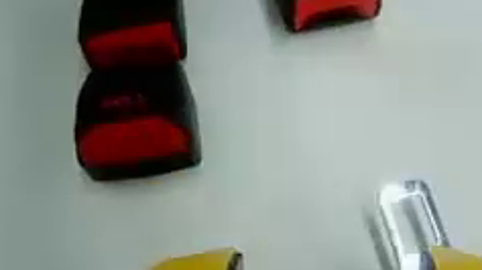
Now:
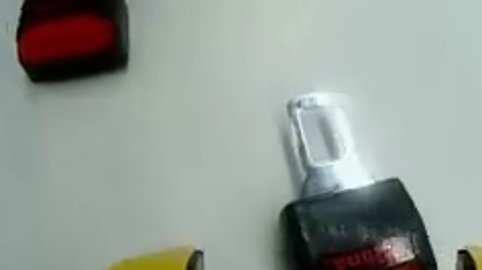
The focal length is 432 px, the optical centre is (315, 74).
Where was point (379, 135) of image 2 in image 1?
[459, 212]
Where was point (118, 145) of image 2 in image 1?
[195, 245]
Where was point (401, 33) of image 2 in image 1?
[474, 111]
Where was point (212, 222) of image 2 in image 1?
out of view
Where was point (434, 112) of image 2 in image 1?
out of view
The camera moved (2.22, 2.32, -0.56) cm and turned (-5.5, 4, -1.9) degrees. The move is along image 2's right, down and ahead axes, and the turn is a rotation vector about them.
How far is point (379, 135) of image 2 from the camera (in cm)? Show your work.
In image 1: (459, 212)
Lens distortion: too large to triangulate
Estimated depth ~ 19.8 cm
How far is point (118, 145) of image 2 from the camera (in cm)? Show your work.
In image 1: (195, 245)
Lens distortion: too large to triangulate
Estimated depth ~ 17.8 cm
